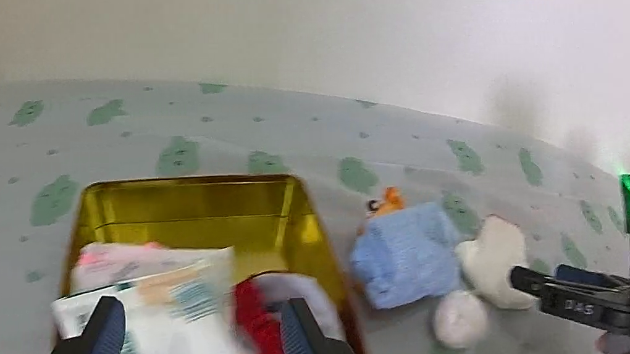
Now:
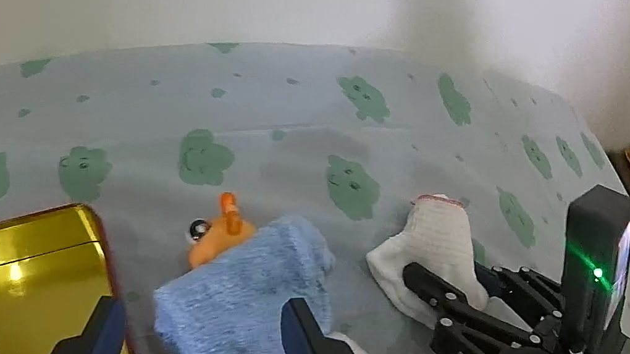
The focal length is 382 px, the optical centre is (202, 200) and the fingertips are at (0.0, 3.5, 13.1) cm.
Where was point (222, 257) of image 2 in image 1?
[402, 212]
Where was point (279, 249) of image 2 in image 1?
[434, 217]
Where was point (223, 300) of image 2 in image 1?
[412, 232]
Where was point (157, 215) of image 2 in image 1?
[328, 205]
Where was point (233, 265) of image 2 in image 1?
[413, 215]
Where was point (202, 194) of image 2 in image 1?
[358, 198]
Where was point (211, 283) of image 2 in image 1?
[404, 221]
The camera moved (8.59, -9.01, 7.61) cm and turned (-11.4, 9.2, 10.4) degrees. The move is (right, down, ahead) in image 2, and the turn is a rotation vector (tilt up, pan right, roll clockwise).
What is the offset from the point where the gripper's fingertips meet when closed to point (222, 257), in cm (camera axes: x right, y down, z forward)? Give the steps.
In image 1: (402, 212)
Lens distortion: noticeable, but triangulation still works here
Without the rotation = (402, 212) rotated by (11.4, -9.2, -10.4) degrees = (325, 108)
Parallax in y = 108 - 257 = -149 px
Pixels from centre = 108 - 200 = -92 px
Depth = (focal length * move down - pixels from centre * move ahead) / parallax = (382 * (-9.01) - (-92) * 7.61) / (-149) = (-3441.82 - (-700.12)) / (-149) = -2741.7 / (-149) = 18.4 cm
Right of the camera = (x - centre x) * depth / focal length = (222 - 202) * 18.4 / 382 = 1.0 cm
Down from the camera = (y - centre y) * depth / focal length = (257 - 200) * 18.4 / 382 = 2.7 cm
From the fingertips = (right, down, depth) - fingertips = (1.0, 2.7, 18.4) - (0.0, 3.5, 13.1) = (1.0, -0.8, 5.3) cm
Would the fingertips close on that exact spot? no
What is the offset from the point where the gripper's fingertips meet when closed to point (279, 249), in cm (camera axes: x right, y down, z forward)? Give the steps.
In image 1: (434, 217)
Lens distortion: noticeable, but triangulation still works here
Without the rotation = (434, 217) rotated by (11.4, -9.2, -10.4) degrees = (353, 108)
Parallax in y = 108 - 249 = -141 px
Pixels from centre = 108 - 200 = -92 px
Depth = (focal length * move down - pixels from centre * move ahead) / parallax = (382 * (-9.01) - (-92) * 7.61) / (-141) = (-3441.82 - (-700.12)) / (-141) = -2741.7 / (-141) = 19.4 cm
Right of the camera = (x - centre x) * depth / focal length = (279 - 202) * 19.4 / 382 = 3.9 cm
Down from the camera = (y - centre y) * depth / focal length = (249 - 200) * 19.4 / 382 = 2.5 cm
From the fingertips = (right, down, depth) - fingertips = (3.9, 2.5, 19.4) - (0.0, 3.5, 13.1) = (3.9, -1.0, 6.3) cm
Would the fingertips close on that exact spot? no
